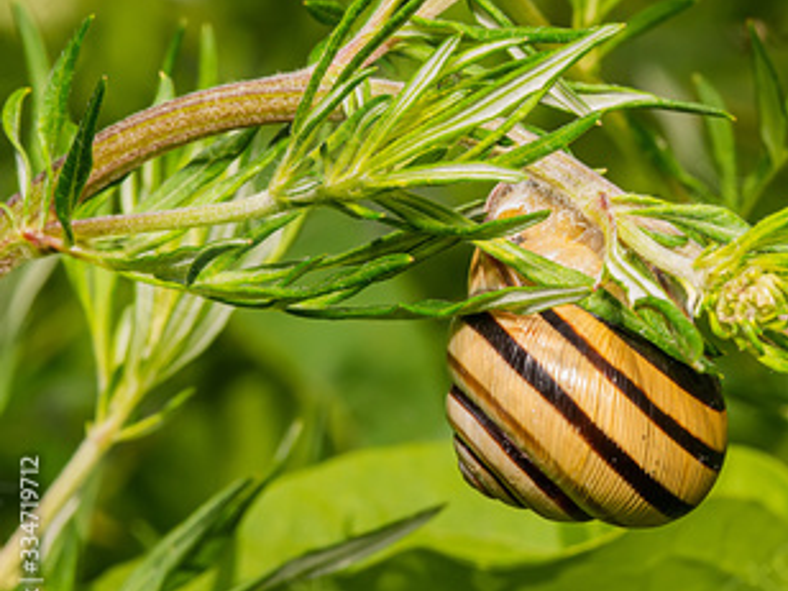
**Question:** distance the striped snail shell located at column 576, row 397 and the green plant stem located at column 180, row 218
**Answer:** 3.0 centimetres

**Question:** How much distance separates the camera from the reddish-brown stem located at column 193, row 124?
**Answer:** 14.4 centimetres

**Question:** Quick sanity check: the striped snail shell located at column 576, row 397 more than 7 centimetres out from the camera?
**Answer:** yep

**Question:** What depth does the camera see the green plant stem located at column 180, row 218 at?
**Answer:** 14.2 centimetres

